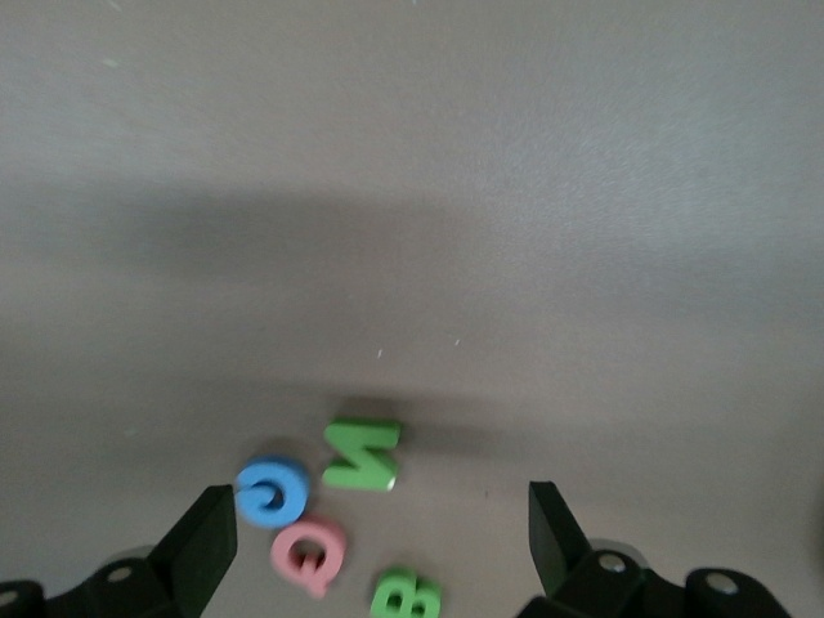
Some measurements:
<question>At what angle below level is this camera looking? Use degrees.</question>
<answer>78°.</answer>
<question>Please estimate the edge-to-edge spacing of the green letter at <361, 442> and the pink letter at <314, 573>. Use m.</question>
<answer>0.020 m.</answer>
